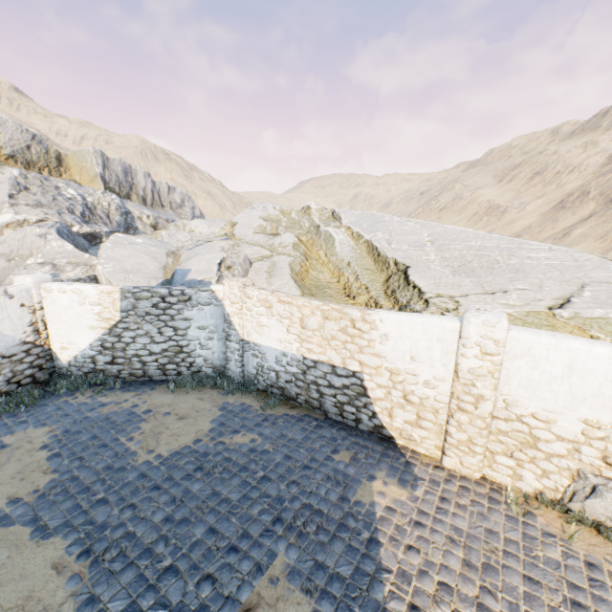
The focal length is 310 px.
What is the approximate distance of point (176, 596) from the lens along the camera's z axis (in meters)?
3.99

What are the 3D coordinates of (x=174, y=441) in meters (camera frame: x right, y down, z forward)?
(-2.96, 3.05, 6.89)

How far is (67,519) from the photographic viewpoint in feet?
16.4

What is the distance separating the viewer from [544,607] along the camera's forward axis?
3.94m

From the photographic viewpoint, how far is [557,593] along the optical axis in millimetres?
4102

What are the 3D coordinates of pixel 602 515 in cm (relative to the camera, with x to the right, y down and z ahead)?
(478, 338, 493)

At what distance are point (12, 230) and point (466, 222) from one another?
65595mm

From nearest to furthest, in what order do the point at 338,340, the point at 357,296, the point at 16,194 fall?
the point at 338,340
the point at 357,296
the point at 16,194

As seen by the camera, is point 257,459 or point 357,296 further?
point 357,296

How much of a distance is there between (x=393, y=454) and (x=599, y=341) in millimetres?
4210

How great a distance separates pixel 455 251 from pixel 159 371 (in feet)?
34.5

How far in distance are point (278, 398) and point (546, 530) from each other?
6.10m

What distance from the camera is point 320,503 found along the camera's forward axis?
5.39m

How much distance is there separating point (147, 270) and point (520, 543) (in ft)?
40.9

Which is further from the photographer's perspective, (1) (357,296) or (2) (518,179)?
(2) (518,179)

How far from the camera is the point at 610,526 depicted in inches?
192

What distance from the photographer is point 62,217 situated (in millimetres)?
16531

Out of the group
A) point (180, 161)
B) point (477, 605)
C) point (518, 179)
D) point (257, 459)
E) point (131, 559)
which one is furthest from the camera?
point (180, 161)

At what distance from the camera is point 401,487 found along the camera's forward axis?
577cm

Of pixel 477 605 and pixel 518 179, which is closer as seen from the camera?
pixel 477 605

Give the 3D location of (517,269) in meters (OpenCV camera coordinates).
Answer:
(6.20, -1.08, 8.95)

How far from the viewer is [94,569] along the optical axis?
14.0ft

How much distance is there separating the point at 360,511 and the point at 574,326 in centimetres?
642
